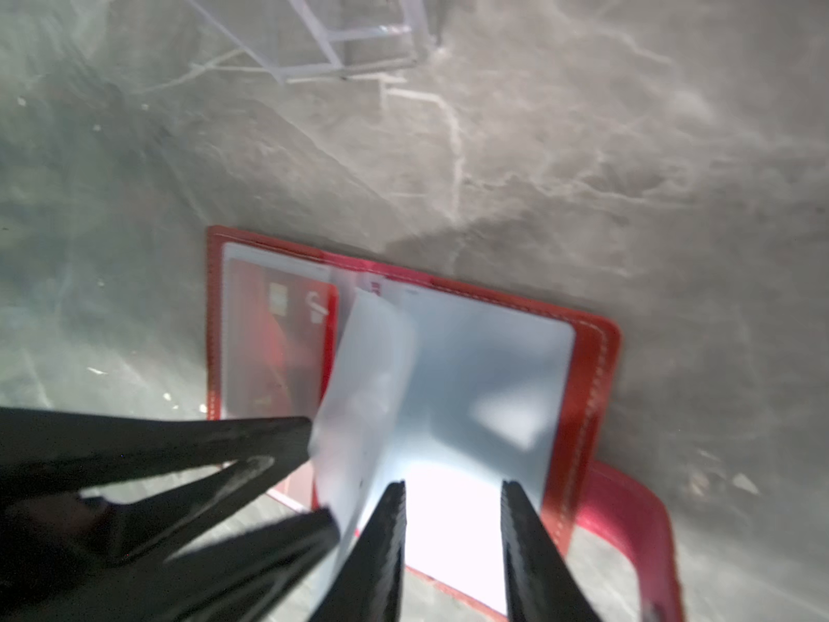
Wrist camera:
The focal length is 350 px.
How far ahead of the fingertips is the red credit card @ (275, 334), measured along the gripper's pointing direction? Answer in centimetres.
roughly 6.1 centimetres
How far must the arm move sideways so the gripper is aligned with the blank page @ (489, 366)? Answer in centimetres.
1.4 centimetres to the right
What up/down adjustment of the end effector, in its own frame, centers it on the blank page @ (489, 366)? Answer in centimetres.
2.1 centimetres up
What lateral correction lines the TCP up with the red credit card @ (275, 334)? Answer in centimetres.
6.9 centimetres to the left
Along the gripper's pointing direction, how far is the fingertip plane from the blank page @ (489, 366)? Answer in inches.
roughly 1.1 inches
